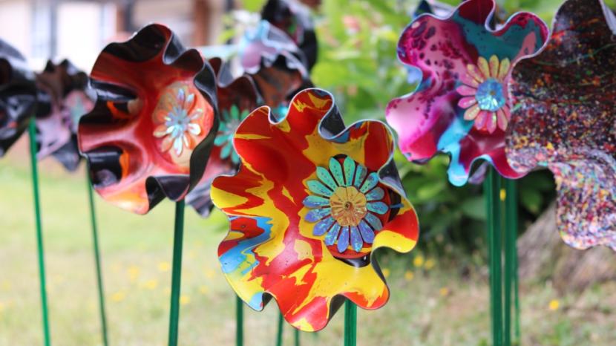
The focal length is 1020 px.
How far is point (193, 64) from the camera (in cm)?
113.7
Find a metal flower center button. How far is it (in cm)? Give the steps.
Position in the image: (348, 206)
Edge pixels: (342, 186), (354, 225)
Apparent span = √((354 - 342)² + (225 - 186)²) = 41 px
Real span ≈ 4.0 cm
Depth = focal length · real span / apparent span = 1020 · 4.0 / 41 = 99.5 cm
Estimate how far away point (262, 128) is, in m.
1.006
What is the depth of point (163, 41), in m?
1.144
